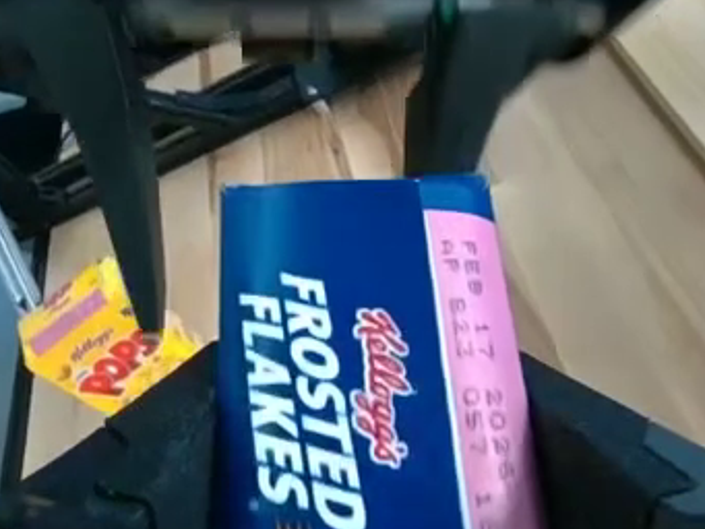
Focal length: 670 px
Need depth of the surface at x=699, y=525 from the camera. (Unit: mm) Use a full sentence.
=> From the lens, the surface at x=699, y=525 is about 58 mm away.
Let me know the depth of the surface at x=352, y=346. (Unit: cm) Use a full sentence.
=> From the lens, the surface at x=352, y=346 is about 8 cm away.
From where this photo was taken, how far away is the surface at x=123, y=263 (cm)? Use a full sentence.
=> The distance between the lens and the surface at x=123, y=263 is 16 cm.
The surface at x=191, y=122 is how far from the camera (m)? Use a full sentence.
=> The estimated depth of the surface at x=191, y=122 from the camera is 0.61 m.
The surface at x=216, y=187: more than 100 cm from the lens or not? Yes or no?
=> No
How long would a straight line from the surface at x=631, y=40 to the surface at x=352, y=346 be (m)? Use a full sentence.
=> The straight-line distance between the surface at x=631, y=40 and the surface at x=352, y=346 is 0.44 m.
